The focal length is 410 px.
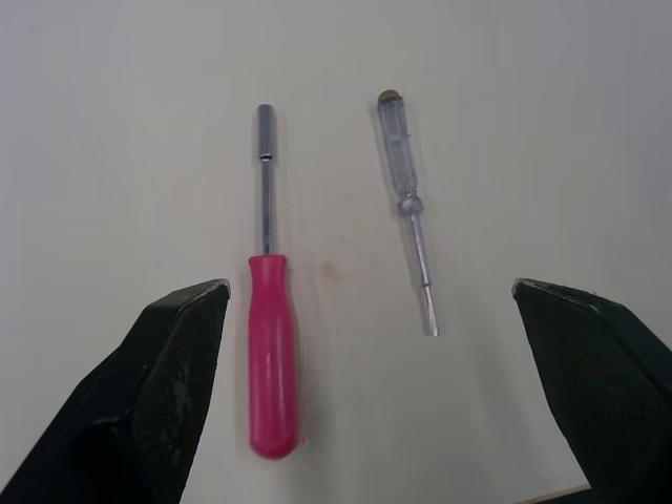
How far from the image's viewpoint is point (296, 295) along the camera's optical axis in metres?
0.209

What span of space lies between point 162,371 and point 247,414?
13.9cm

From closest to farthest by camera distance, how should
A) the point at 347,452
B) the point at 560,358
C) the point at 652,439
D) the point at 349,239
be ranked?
the point at 652,439
the point at 560,358
the point at 347,452
the point at 349,239

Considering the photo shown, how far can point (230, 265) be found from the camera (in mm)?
217

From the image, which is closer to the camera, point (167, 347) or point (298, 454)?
point (167, 347)

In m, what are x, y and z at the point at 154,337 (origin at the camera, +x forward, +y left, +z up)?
(0.067, 0.029, -0.014)

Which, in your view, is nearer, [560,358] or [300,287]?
[560,358]

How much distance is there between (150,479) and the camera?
60 mm

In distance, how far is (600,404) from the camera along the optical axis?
7.1 centimetres

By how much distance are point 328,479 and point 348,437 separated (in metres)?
0.019

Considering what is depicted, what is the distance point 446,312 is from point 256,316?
0.090 meters

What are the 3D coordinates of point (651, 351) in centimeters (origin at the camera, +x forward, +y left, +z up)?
(6.5, -4.9, -1.5)

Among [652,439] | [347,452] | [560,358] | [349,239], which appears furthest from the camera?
[349,239]

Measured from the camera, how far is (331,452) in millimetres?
182

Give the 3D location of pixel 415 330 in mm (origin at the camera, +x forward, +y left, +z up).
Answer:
(200, -38, -37)

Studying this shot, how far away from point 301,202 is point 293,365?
3.47 inches

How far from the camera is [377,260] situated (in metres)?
0.215

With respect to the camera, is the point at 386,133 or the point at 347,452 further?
the point at 386,133

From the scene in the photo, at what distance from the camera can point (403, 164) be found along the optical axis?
226 mm

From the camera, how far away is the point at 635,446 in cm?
6.3

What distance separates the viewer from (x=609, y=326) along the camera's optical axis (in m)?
0.070

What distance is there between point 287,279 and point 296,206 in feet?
0.139

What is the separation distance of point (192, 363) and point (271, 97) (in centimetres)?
20.7
